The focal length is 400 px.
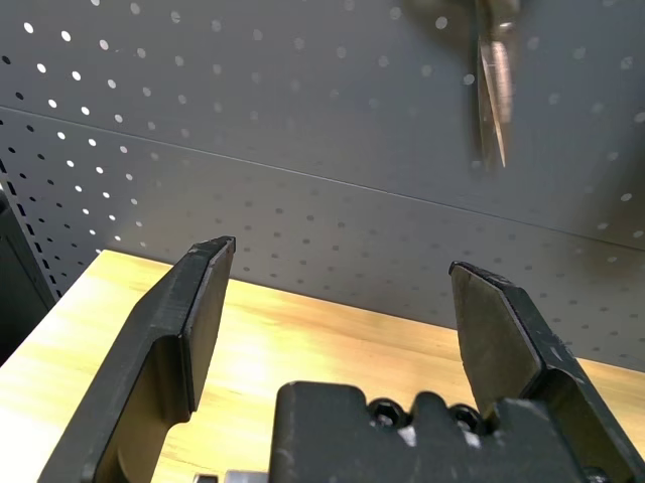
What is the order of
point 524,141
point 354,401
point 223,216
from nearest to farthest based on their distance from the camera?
point 354,401
point 524,141
point 223,216

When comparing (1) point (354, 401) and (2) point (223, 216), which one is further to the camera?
(2) point (223, 216)

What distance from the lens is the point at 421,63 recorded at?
0.704 feet

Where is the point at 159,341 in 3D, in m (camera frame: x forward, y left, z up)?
(0.076, 0.031, -0.019)

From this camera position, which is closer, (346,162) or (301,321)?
(346,162)

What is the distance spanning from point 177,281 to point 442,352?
290 mm

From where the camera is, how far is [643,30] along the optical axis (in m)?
0.189

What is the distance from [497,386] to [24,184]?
38.1 centimetres

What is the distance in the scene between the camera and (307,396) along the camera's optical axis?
61 mm

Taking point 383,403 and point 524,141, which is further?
point 524,141

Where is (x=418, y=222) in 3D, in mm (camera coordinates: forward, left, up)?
(287, -70, 15)

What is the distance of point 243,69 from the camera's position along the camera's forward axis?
9.23 inches

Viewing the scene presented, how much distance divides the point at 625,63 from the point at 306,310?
0.276 metres

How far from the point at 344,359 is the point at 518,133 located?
0.208 meters

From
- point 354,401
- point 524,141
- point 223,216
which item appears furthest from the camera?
point 223,216

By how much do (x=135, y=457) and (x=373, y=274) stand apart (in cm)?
27.2

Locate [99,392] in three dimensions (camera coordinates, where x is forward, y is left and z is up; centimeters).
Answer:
(6.5, 3.6, -2.5)

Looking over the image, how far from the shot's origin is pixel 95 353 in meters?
0.317

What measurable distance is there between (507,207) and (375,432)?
0.801ft

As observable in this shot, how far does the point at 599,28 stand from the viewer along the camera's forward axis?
19.0 centimetres

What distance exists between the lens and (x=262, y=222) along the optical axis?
12.29 inches

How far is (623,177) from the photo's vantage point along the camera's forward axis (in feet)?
0.783

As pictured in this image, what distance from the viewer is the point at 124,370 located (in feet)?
0.226
